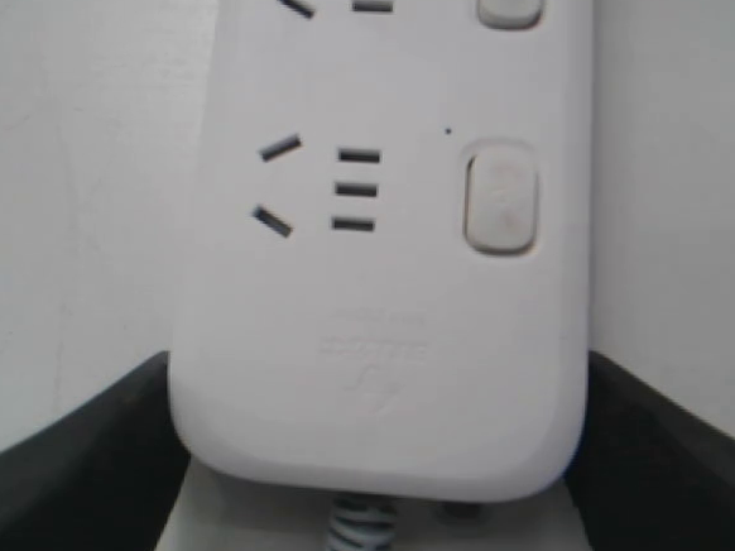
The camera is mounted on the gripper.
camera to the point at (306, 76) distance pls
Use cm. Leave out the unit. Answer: 11.0
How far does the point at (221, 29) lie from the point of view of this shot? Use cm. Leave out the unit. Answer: 11.4
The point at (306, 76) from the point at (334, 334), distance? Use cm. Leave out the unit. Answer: 4.6
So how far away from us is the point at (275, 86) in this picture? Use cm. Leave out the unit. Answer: 11.0
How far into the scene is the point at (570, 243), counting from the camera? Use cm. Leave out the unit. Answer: 10.4
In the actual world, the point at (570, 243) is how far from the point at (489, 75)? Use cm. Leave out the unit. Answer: 3.3
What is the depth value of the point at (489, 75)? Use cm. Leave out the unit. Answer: 10.9
